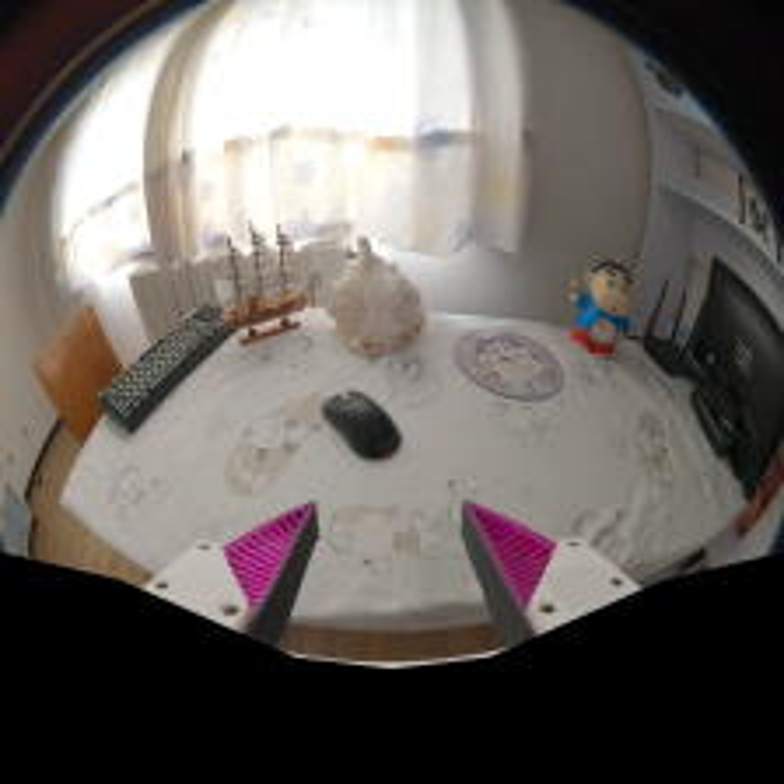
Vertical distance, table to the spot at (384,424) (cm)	2.0
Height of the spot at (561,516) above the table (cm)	0.0
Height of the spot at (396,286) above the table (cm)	12.2
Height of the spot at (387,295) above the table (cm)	10.5
